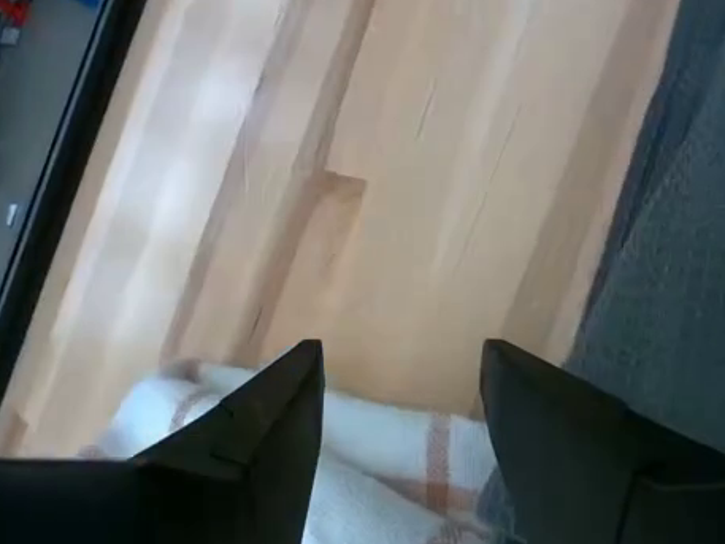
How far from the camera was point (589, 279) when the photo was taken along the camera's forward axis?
6.44 inches

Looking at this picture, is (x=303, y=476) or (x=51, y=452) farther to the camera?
(x=51, y=452)

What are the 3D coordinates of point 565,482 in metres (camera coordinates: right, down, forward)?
(0.028, 0.029, 0.071)

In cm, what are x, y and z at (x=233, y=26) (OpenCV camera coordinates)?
(-7.3, -14.0, 28.9)

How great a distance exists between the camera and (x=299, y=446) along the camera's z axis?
80 mm

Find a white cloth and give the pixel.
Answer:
(368, 473)

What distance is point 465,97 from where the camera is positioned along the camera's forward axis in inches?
7.97

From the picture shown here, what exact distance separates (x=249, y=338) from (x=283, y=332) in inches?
0.77

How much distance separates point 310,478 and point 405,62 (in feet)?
0.601

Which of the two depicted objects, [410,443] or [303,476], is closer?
[303,476]

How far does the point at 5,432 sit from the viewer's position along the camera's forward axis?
32.3cm

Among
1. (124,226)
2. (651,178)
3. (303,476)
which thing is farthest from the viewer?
(124,226)

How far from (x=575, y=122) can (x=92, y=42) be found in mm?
323

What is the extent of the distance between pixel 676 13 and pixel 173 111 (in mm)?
251

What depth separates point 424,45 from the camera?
21.8 centimetres

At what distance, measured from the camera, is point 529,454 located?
8.2 cm

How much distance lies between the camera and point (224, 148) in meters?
0.270

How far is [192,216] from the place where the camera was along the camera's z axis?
27.1cm
